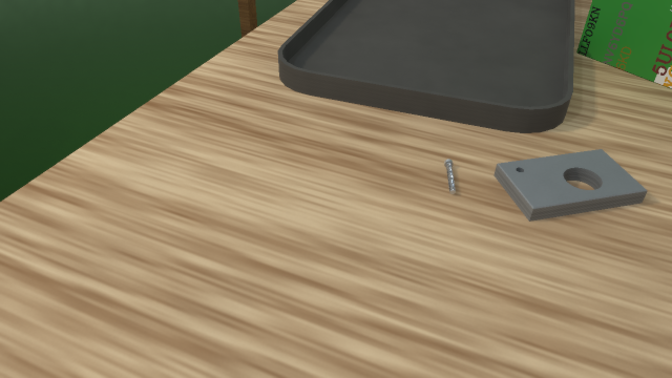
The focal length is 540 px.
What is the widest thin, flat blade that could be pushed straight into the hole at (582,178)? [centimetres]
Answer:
around 1.8 cm
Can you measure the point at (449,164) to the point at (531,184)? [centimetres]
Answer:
around 4.3 cm
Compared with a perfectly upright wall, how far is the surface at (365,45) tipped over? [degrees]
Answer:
around 90 deg
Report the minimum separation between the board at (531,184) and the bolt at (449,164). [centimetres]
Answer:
around 2.1 cm
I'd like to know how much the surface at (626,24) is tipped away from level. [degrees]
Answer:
around 90 deg
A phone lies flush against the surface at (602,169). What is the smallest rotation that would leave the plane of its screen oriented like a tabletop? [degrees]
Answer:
around 1 deg
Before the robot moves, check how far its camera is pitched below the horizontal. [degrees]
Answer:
around 38 deg
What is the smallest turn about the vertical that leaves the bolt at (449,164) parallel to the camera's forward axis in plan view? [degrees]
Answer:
around 4 deg
